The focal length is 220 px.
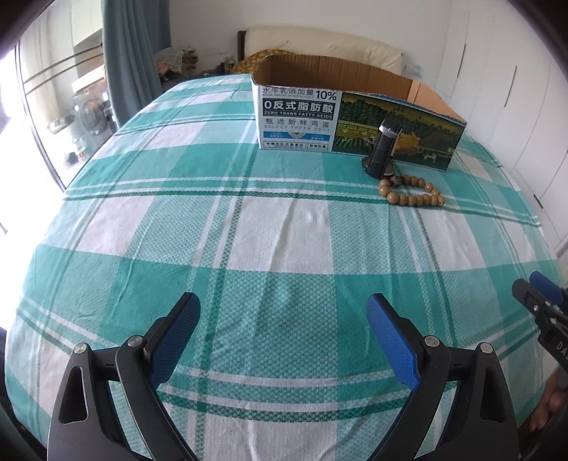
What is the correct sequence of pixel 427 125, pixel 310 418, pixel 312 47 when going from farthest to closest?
pixel 312 47, pixel 427 125, pixel 310 418

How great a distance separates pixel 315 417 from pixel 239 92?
0.540 m

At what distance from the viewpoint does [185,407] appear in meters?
0.090

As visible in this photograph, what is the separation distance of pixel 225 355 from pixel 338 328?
0.072 m

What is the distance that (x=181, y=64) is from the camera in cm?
150.0

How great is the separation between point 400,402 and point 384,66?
266.9 cm

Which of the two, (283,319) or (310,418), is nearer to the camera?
(310,418)

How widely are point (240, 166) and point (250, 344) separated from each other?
17.7cm

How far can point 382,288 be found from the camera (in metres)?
0.145

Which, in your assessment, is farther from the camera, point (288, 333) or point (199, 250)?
point (199, 250)

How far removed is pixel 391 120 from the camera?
0.172 meters

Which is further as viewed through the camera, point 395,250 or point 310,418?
point 395,250

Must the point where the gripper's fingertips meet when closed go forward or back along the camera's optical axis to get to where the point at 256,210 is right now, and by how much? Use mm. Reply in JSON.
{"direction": "forward", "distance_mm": 57}

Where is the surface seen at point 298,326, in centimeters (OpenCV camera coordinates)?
(1.0, 5.7, 12.9)

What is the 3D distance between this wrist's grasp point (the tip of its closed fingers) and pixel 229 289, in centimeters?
3.7

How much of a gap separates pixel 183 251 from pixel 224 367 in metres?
0.092

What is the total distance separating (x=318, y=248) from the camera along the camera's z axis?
165 millimetres

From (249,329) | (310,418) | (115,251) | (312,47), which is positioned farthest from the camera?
(312,47)

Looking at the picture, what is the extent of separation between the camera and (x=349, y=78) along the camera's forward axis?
320mm

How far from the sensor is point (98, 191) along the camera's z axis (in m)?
0.204

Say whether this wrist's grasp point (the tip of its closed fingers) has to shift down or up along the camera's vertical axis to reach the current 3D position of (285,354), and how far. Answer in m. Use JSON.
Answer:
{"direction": "down", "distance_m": 0.037}

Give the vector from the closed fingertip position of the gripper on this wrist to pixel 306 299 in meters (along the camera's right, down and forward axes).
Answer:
(0.017, 0.008, 0.010)

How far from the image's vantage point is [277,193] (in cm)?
20.2

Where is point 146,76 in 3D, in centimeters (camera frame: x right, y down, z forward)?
(-106.4, -123.9, 112.4)

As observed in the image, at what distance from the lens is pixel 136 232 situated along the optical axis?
0.168 m

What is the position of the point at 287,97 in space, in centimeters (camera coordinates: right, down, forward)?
(0.6, -14.2, 19.5)

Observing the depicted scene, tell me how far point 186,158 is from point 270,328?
0.217m
